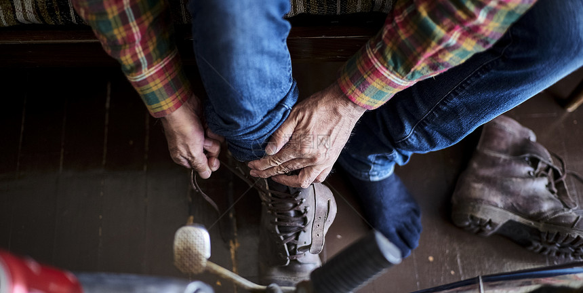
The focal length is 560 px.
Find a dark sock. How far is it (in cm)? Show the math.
Location: (390, 210)
Edge pixels: (348, 174), (417, 245)
Apparent size = √((417 − 348)² + (245 − 174)²) = 99 px
Actual size ≈ 18.9 cm
Distance from the camera = focal length × actual size ÷ apparent size = 560 × 18.9 ÷ 99 = 106.9 cm
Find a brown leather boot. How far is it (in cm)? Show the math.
Location: (291, 228)
Edge pixels: (288, 186), (292, 284)
Apparent size = √((292 − 288)² + (284 − 186)²) = 98 px
Actual size ≈ 16.8 cm
Distance from the camera = focal length × actual size ÷ apparent size = 560 × 16.8 ÷ 98 = 96.0 cm
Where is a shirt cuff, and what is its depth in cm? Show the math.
Location: (369, 79)
Edge pixels: (342, 67), (396, 92)
Apparent size = √((396 − 342)² + (92 − 67)²) = 60 px
Actual size ≈ 8.7 cm
Distance from the camera = focal length × actual size ÷ apparent size = 560 × 8.7 ÷ 60 = 81.2 cm
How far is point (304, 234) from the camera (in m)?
0.96
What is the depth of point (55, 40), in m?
0.93
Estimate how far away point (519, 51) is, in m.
0.79
